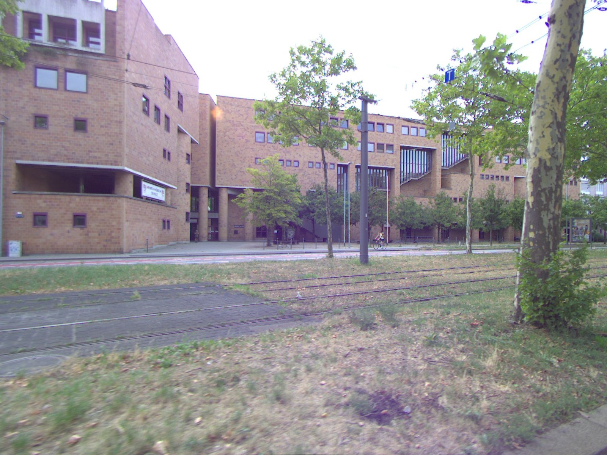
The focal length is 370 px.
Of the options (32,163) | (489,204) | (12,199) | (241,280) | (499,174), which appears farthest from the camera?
(499,174)

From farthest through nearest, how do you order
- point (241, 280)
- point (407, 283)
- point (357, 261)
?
point (357, 261) → point (241, 280) → point (407, 283)

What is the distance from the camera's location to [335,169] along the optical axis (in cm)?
6017

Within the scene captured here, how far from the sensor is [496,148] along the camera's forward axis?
28157 mm

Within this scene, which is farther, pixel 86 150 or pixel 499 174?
pixel 499 174

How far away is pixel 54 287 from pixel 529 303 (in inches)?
402

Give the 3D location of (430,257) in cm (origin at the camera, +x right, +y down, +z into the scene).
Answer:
(624, 141, 1825)

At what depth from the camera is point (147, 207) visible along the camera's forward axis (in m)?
32.7

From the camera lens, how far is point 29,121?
2627 cm

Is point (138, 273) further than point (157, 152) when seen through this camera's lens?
No

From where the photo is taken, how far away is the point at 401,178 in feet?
215

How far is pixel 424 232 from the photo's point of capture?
69500 mm

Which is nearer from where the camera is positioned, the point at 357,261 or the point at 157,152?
the point at 357,261

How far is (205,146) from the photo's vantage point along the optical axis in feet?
177

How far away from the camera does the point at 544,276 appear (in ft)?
15.0

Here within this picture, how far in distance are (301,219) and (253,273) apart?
44095 millimetres

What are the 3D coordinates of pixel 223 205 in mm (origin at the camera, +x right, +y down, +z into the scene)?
(-11655, -3053, 54961)

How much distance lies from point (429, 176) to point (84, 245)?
56.5 m

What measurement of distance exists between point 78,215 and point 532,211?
101 feet

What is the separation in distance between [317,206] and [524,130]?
4219cm

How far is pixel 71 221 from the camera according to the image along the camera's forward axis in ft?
88.6

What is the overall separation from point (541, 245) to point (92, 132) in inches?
1180

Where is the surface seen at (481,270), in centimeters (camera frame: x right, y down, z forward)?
(653, 153, 1357)
